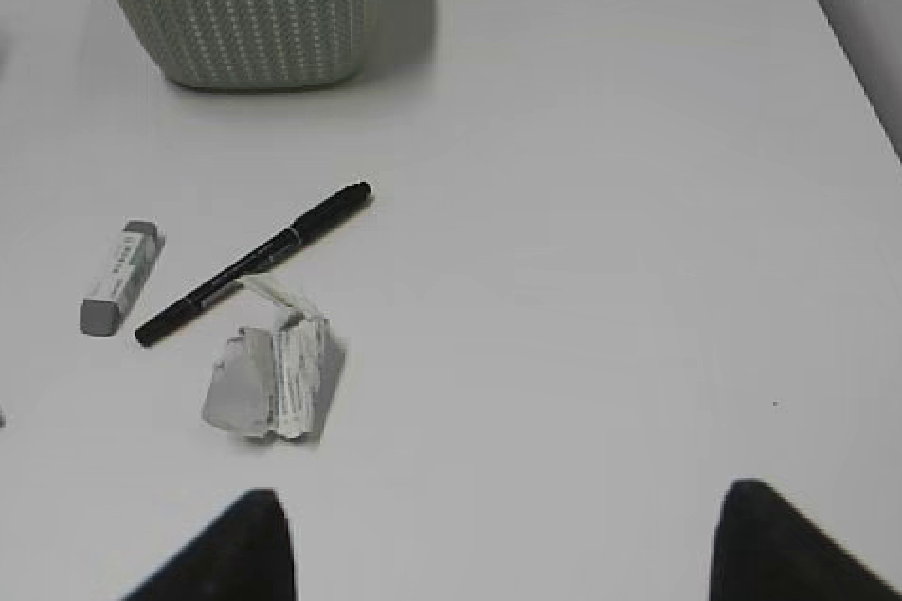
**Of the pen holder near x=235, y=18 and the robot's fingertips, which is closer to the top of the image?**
The pen holder near x=235, y=18

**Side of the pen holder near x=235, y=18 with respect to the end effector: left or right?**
Left

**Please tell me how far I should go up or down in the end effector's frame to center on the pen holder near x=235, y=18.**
Up: 3.6 centimetres

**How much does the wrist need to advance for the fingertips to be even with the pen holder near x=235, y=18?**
Roughly 41.6 centimetres

